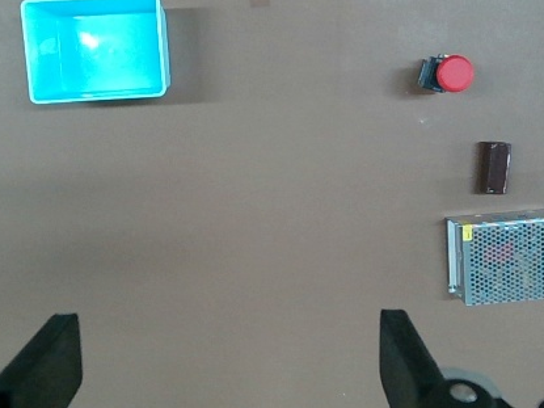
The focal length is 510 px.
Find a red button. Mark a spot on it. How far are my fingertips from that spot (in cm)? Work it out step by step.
Where the fingertips would meet: pixel (233, 323), depth ≈ 16.4 cm
Red button: pixel (454, 72), depth ≈ 52.8 cm
Ahead = object depth − fingertip depth = 52.8 − 16.4 = 36.4 cm
Right of the fingertips ≈ 20.7 cm
Down from the fingertips ≈ -12.4 cm
Total distance = √(ahead² + right² + down²) = √(36.4² + 20.7² + (-12.4)²) = 43.7 cm
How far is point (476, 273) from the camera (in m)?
0.597
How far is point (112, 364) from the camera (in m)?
0.629
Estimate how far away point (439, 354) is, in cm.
63.5
